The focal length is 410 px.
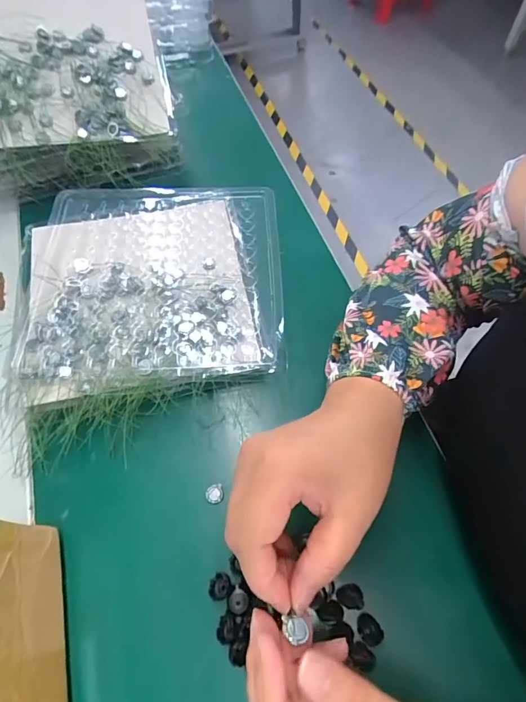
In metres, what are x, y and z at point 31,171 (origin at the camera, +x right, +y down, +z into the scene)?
(-0.239, -0.185, 0.421)

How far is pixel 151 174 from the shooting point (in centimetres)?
47.6

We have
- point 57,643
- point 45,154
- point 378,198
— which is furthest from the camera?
point 378,198

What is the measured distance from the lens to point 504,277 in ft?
0.891

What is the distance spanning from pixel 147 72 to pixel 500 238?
39.6cm

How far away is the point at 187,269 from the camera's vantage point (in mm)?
368

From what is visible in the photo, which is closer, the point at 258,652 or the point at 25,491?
the point at 258,652

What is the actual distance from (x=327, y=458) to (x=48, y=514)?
22.4 centimetres

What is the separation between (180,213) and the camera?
398 millimetres

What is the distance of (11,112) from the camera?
41.1 cm

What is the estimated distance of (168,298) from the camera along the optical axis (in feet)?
1.134

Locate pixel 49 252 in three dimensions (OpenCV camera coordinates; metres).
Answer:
(-0.201, -0.093, 0.384)

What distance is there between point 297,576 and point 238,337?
0.187m

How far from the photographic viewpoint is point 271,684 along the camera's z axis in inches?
6.55

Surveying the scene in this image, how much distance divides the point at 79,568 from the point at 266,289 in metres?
0.252

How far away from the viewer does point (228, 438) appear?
0.323m

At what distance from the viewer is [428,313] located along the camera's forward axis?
0.290 m

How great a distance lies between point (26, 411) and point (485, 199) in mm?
371

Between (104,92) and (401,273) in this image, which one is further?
(104,92)

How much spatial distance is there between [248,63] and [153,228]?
2223 mm

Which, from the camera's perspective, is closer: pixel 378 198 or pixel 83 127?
pixel 83 127

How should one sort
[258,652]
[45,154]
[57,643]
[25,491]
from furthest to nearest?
[45,154], [25,491], [57,643], [258,652]

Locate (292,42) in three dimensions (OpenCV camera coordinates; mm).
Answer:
(165, -1753, 2318)
